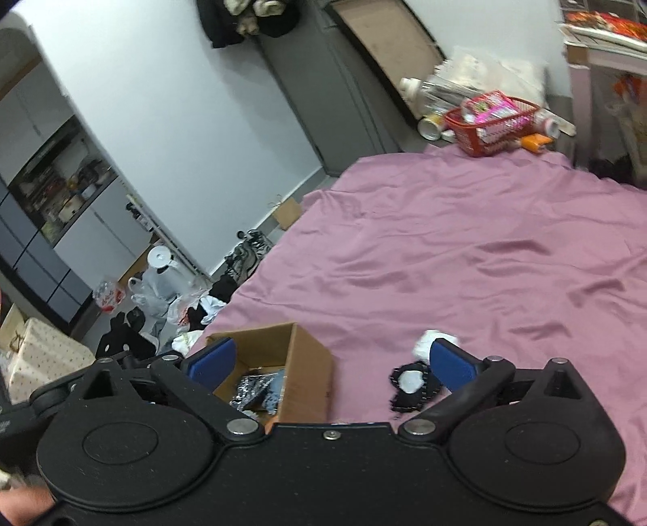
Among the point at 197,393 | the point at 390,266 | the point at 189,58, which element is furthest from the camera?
the point at 189,58

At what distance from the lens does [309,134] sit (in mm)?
1574

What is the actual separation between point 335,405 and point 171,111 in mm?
1330

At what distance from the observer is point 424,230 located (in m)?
0.45

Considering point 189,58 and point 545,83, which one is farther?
point 189,58

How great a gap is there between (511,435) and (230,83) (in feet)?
5.15

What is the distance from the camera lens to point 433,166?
1.738 ft

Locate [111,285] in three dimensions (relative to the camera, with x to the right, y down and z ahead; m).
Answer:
(-1.725, 0.143, 1.894)

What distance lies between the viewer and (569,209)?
0.33 meters

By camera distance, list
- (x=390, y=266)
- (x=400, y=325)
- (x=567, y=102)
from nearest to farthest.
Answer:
(x=400, y=325) < (x=390, y=266) < (x=567, y=102)

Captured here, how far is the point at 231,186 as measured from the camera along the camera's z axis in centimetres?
138.0

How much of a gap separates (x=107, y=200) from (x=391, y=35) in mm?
2235

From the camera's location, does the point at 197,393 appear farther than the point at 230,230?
No

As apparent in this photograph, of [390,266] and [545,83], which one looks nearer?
[390,266]

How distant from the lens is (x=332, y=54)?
1036mm

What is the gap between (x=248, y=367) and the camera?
0.42 metres

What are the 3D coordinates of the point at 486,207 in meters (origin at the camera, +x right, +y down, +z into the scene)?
(0.238, -0.092, 0.418)

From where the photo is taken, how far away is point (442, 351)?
4.48 inches

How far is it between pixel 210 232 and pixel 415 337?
127.0 cm

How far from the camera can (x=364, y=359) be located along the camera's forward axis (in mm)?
354

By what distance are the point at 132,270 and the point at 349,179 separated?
2.23 meters

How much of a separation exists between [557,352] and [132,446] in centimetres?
33.5

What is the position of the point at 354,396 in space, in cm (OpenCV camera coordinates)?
(2.5, 14.9, 32.4)
